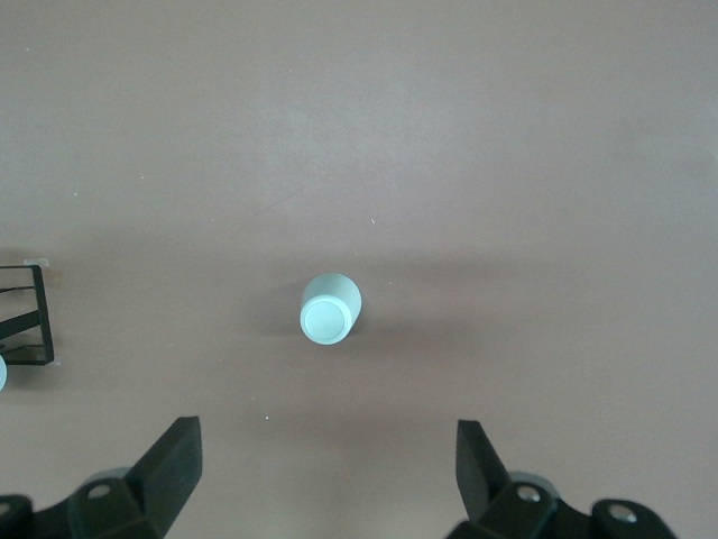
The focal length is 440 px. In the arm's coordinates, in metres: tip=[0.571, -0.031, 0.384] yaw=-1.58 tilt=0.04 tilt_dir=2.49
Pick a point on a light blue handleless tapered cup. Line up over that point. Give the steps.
Light blue handleless tapered cup: pixel (332, 297)
Spot straight below the gripper: (358, 272)
Gap right in the picture ≈ -0.025 m
Gap up in the picture ≈ -0.013 m
Picture right, in the arm's axes = (cos(yaw), sin(yaw)) = (cos(-1.58), sin(-1.58)) = (-0.009, -1.000)
Picture up, in the arm's axes = (-sin(yaw), cos(yaw)) = (1.000, -0.009)
Move = gap right × picture right + gap up × picture up = -0.025 × (-0.009, -1.000) + (-0.013) × (1.000, -0.009) = (-0.013, 0.025) m
New position = tip + move = (0.571, -0.031) + (-0.013, 0.025) = (0.558, -0.006) m
Length of the move = √((-0.013)² + 0.025²) = 0.028 m
Lined up to begin with (within 0.02 m)? 0.028 ≥ 0.02, so no
